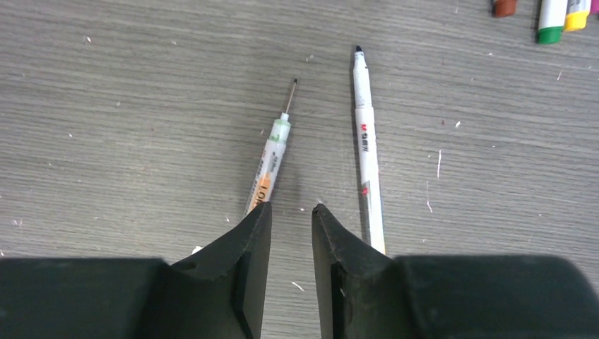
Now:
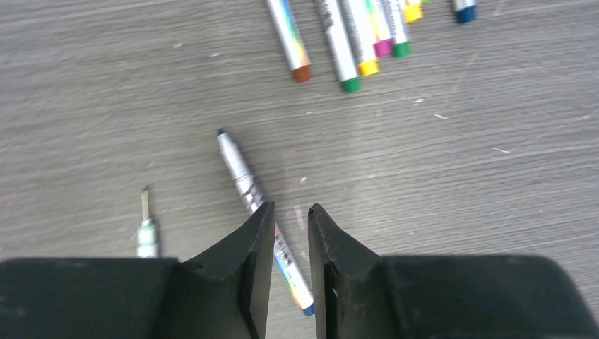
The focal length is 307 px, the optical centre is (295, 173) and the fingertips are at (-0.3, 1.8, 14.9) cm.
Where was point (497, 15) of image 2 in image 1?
out of view
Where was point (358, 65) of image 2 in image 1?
[568, 14]
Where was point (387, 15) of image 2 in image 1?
out of view
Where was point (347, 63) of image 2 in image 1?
[559, 7]
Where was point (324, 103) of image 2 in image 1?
[509, 49]
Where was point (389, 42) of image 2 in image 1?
out of view
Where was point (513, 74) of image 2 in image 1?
out of view
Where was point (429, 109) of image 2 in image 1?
out of view
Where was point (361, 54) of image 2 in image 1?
[576, 3]
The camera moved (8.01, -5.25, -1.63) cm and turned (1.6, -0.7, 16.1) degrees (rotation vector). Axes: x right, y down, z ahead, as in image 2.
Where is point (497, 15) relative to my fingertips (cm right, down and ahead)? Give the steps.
In image 1: out of view, so can't triangulate
Depth by eye ≈ 18.4 cm
Right of the camera ≈ 12.3 cm
Down from the camera ≈ -9.6 cm
Offset = (right, down, depth) - fingertips = (12.3, -9.6, 18.4) - (-0.3, 1.8, 14.9) = (12.6, -11.4, 3.5) cm
Between the fingers? no
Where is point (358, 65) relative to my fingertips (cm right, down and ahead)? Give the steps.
In image 1: (568, 14)
Lens distortion: small
Corrected for the turn = (568, 14) rotated by (-1.6, 0.7, -16.1) degrees = (516, -46)
Disparity in x = 516 - 358 = 158 px
Pixels from centre = 516 - 295 = 221 px
Depth = (focal length · move right - pixels from centre · move ahead) / disparity = (307 · 8.01 - 221 · (-1.63)) / 158 = (2459.07 - (-360.23)) / 158 = 2819.3 / 158 = 17.8 cm
Right of the camera = (x - centre x) · depth / focal length = (358 - 295) · 17.8 / 307 = 3.7 cm
Down from the camera = (y - centre y) · depth / focal length = (65 - 173) · 17.8 / 307 = -6.3 cm
Offset = (right, down, depth) - fingertips = (3.7, -6.3, 17.8) - (-0.3, 1.8, 14.9) = (4.0, -8.1, 2.9) cm
Between the fingers? no
